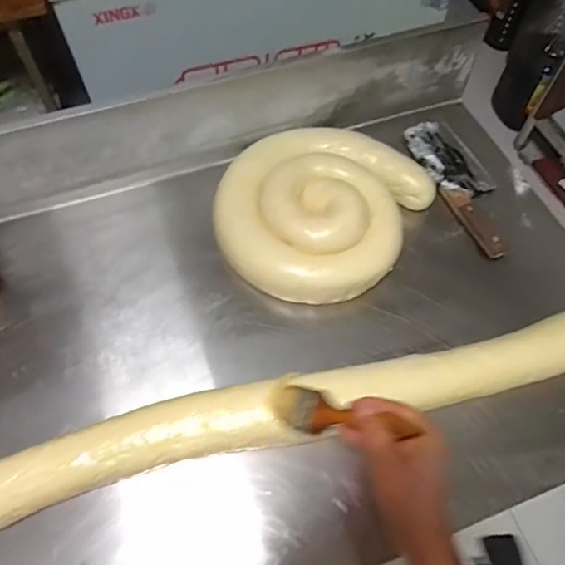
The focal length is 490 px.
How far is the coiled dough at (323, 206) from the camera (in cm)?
69.9
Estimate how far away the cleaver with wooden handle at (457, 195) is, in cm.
75.9
